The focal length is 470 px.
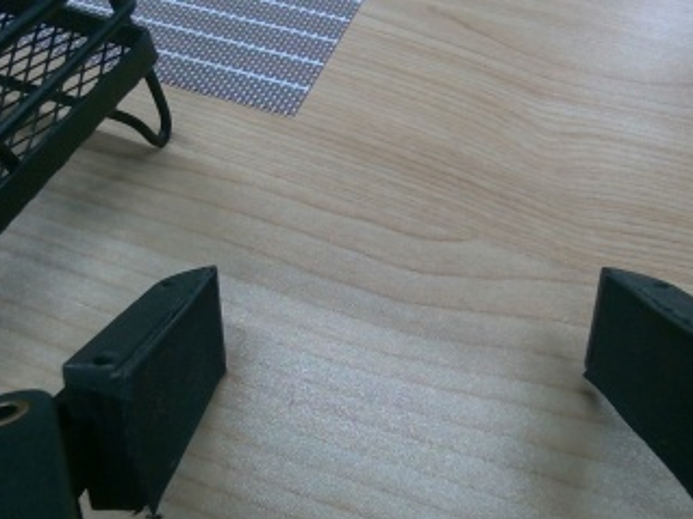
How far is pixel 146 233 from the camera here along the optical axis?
4.74 inches

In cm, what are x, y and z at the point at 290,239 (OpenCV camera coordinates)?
(-1.4, -0.5, 12.0)

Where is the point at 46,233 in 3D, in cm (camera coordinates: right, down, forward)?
(-7.5, -0.7, 12.0)

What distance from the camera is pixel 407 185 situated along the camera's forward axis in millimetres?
129

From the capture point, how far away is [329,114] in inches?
5.58

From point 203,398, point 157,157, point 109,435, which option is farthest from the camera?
point 157,157

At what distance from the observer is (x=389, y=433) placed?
3.83 inches

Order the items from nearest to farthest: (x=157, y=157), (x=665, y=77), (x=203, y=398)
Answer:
1. (x=203, y=398)
2. (x=157, y=157)
3. (x=665, y=77)

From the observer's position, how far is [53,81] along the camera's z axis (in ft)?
0.28

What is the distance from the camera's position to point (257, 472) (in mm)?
94

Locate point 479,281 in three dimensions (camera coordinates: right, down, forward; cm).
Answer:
(3.3, 0.5, 11.5)

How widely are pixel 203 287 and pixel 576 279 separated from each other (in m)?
0.09

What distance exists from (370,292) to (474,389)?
3.2 centimetres

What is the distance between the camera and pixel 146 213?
0.12 meters

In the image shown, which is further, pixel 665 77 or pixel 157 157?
pixel 665 77

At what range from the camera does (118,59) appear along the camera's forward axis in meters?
0.11

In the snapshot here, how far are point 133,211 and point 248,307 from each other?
0.137ft

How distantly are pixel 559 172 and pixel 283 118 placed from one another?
8.1 centimetres

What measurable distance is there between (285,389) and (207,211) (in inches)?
2.03

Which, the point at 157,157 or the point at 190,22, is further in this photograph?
the point at 190,22

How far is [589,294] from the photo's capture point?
114mm

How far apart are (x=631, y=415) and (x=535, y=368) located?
0.03 metres

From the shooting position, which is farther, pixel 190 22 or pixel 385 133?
pixel 190 22
